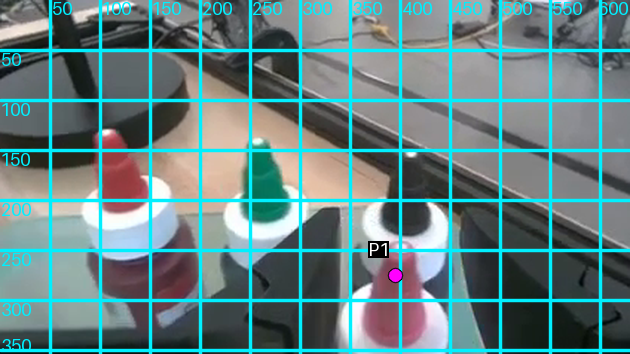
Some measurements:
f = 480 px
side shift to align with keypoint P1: 0.1 cm left
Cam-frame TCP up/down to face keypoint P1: down
